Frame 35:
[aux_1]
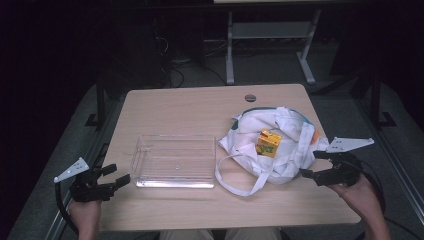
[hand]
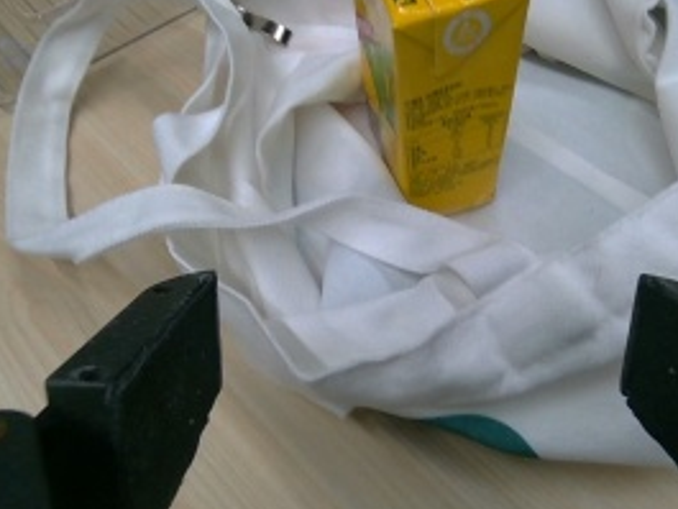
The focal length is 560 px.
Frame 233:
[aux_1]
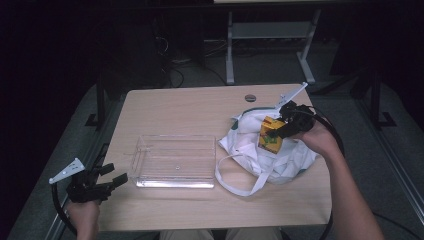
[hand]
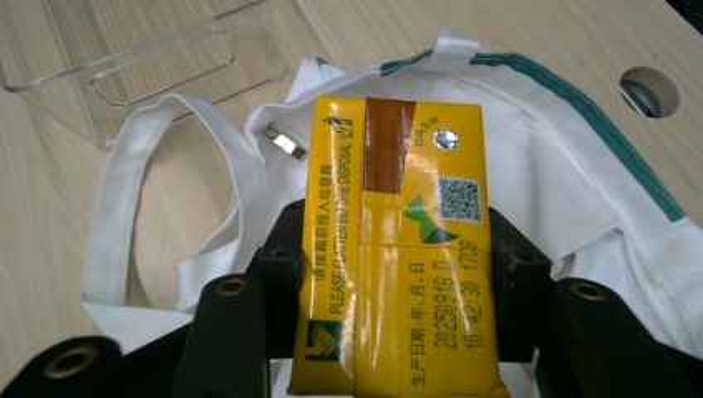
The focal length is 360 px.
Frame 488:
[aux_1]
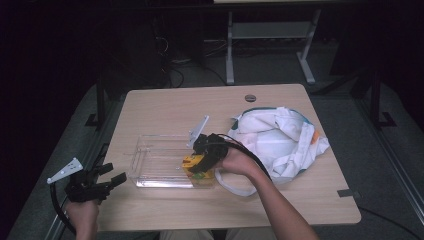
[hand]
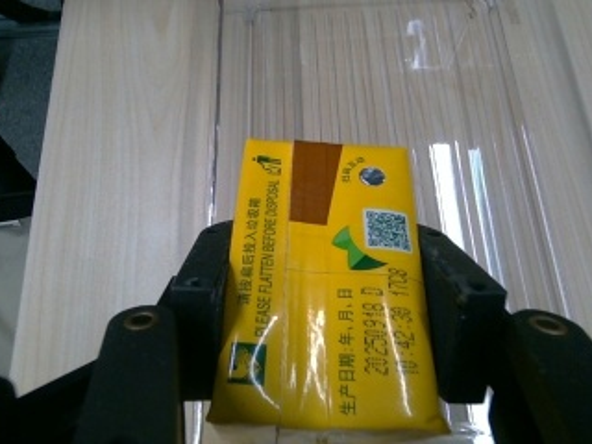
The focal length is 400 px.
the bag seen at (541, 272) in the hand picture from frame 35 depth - 165 mm
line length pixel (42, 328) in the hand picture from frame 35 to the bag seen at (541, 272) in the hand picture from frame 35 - 193 mm
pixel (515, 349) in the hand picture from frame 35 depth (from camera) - 162 mm
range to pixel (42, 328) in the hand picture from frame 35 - 229 mm
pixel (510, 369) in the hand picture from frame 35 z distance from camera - 163 mm
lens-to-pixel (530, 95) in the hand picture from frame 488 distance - 230 mm
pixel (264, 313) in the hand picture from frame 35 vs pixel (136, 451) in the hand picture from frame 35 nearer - pixel (136, 451) in the hand picture from frame 35
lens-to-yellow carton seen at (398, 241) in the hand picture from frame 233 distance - 76 mm
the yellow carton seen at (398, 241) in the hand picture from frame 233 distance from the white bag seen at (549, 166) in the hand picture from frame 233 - 172 mm
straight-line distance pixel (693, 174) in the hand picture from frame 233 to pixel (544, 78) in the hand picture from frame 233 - 165 mm
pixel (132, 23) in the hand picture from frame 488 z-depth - 255 mm
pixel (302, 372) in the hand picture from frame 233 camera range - 69 mm
